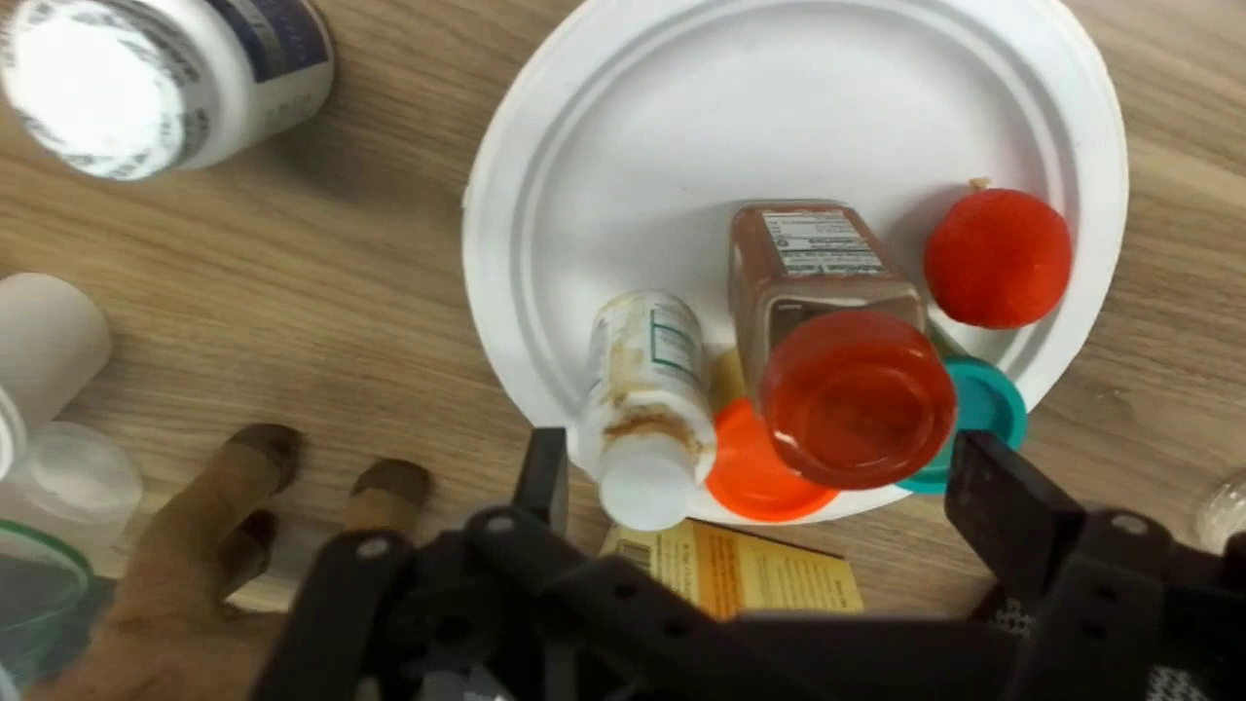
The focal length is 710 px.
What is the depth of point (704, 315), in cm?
27.1
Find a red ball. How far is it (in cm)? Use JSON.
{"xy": [1001, 241], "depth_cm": 21.6}
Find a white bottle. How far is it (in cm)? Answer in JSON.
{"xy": [642, 444], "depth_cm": 19.5}
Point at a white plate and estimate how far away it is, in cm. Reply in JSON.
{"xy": [689, 105], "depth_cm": 23.2}
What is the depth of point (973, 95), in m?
0.223
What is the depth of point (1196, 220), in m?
0.249
